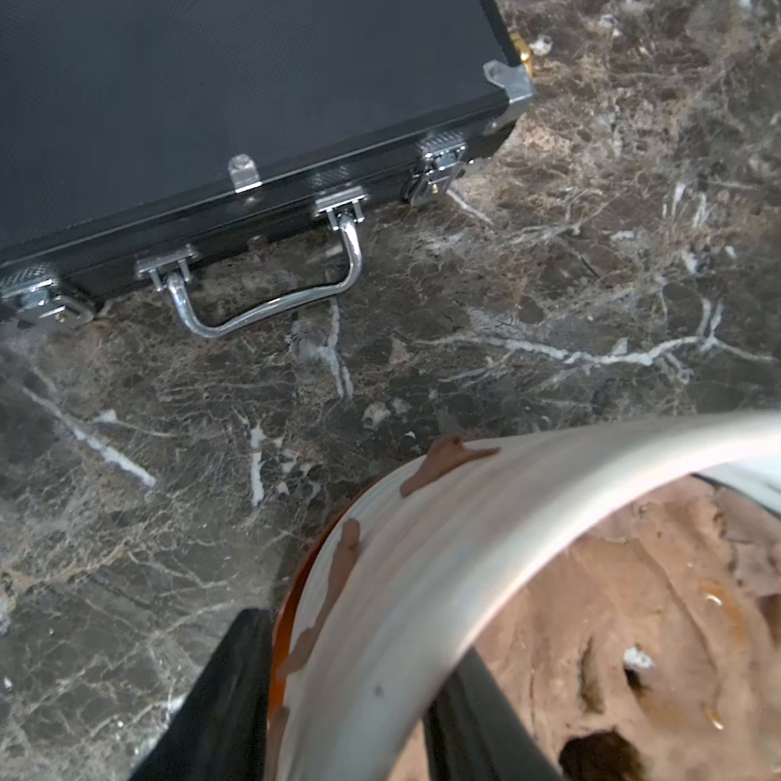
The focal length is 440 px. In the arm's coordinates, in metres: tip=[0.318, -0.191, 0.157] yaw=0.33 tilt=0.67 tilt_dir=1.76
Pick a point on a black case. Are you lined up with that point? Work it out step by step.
Black case: at (133, 114)
Spot straight below the gripper: (342, 626)
Gap right in the image ≈ -0.083 m
Gap up in the image ≈ 0.175 m
Image right, in the arm's axes = (cos(yaw), sin(yaw)) = (cos(0.33), sin(0.33)) = (0.946, 0.324)
Image up, in the arm's axes = (-sin(yaw), cos(yaw)) = (-0.324, 0.946)
Move = gap right × image right + gap up × image up = -0.083 × (0.946, 0.324) + 0.175 × (-0.324, 0.946) = (-0.135, 0.139) m
New position = tip + move = (0.318, -0.191) + (-0.135, 0.139) = (0.183, -0.052) m
Length of the move = √((-0.135)² + 0.139²) = 0.194 m
Lined up (within 0.02 m)? 0.194 ≥ 0.02, so no
